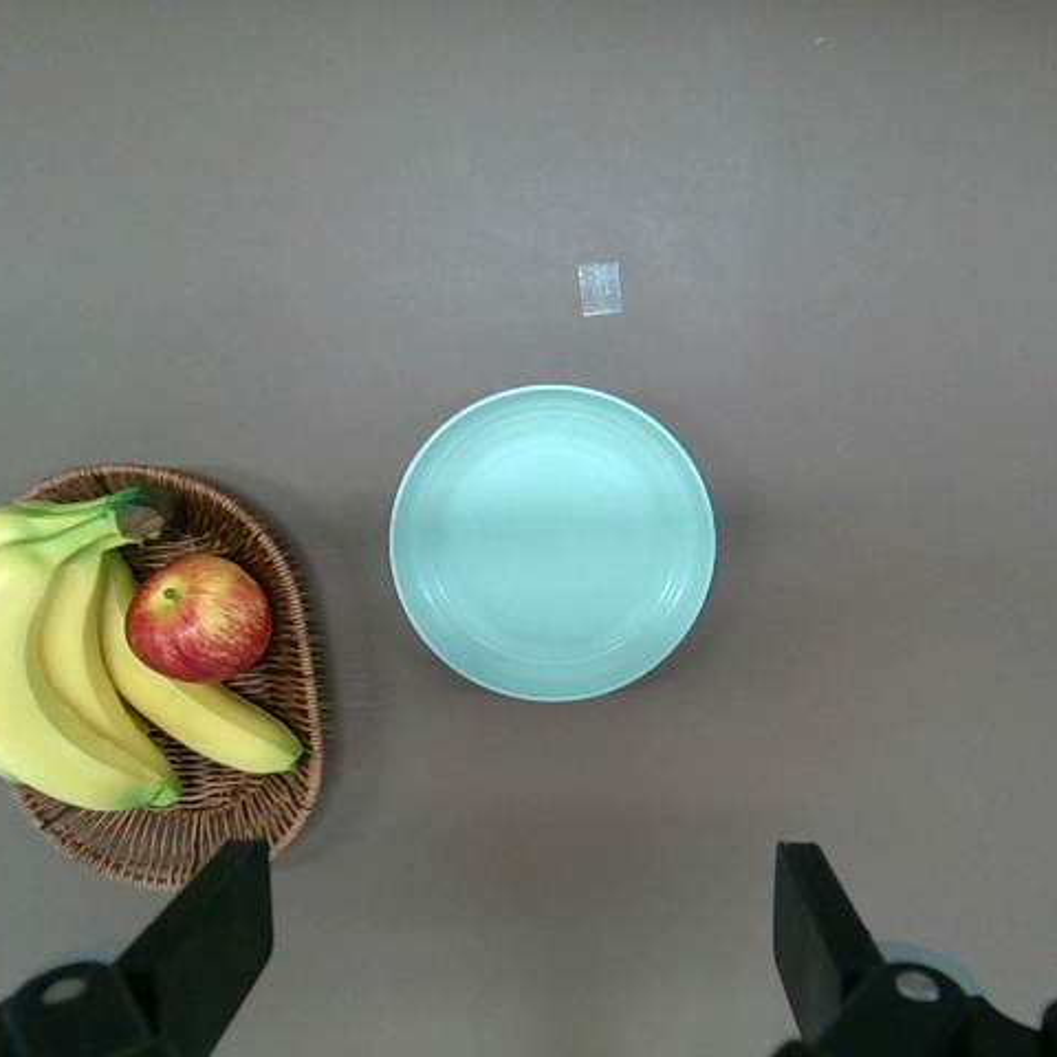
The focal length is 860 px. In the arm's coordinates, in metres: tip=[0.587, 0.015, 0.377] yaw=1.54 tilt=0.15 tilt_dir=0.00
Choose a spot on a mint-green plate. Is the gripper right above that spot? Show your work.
Mint-green plate: pixel (553, 545)
Going straight down, the gripper lands at: (559, 497)
Gap right in the picture ≈ -0.005 m
Gap up in the picture ≈ -0.031 m
Picture right, in the arm's axes = (cos(yaw), sin(yaw)) = (cos(1.54), sin(1.54)) = (0.031, 1.000)
Picture up, in the arm's axes = (-sin(yaw), cos(yaw)) = (-1.000, 0.031)
Move = gap right × picture right + gap up × picture up = -0.005 × (0.031, 1.000) + (-0.031) × (-1.000, 0.031) = (0.031, -0.006) m
Target = tip + move = (0.587, 0.015) + (0.031, -0.006) = (0.618, 0.009) m
Length of the move = √(0.031² + (-0.006)²) = 0.032 m
Lined up (within 0.02 m)? 0.032 ≥ 0.02, so no
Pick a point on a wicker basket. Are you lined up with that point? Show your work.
Wicker basket: pixel (289, 796)
Going straight down, the gripper lands at: (559, 497)
Gap right in the picture ≈ -0.180 m
Gap up in the picture ≈ -0.191 m
Picture right, in the arm's axes = (cos(yaw), sin(yaw)) = (cos(1.54), sin(1.54)) = (0.031, 1.000)
Picture up, in the arm's axes = (-sin(yaw), cos(yaw)) = (-1.000, 0.031)
Move = gap right × picture right + gap up × picture up = -0.180 × (0.031, 1.000) + (-0.191) × (-1.000, 0.031) = (0.185, -0.186) m
Target = tip + move = (0.587, 0.015) + (0.185, -0.186) = (0.772, -0.171) m
Length of the move = √(0.185² + (-0.186)²) = 0.262 m
Lined up (within 0.02 m)? 0.262 ≥ 0.02, so no
